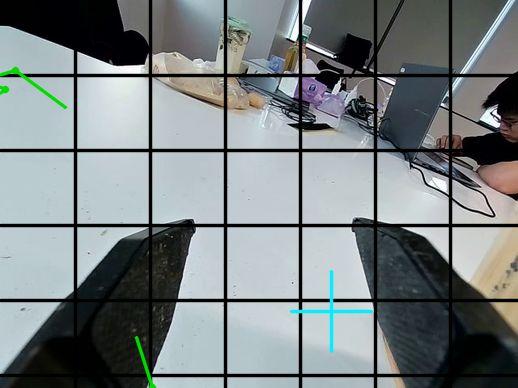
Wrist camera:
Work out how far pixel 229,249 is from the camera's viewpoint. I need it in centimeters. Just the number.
18.9
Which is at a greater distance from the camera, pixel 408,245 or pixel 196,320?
pixel 196,320
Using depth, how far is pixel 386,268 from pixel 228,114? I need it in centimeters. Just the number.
45.9
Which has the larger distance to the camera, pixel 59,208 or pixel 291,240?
pixel 291,240
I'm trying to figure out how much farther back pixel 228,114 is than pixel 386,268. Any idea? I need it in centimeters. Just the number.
39.7
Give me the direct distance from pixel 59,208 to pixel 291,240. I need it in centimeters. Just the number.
17.5
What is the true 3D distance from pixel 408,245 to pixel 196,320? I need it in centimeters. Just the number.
11.7
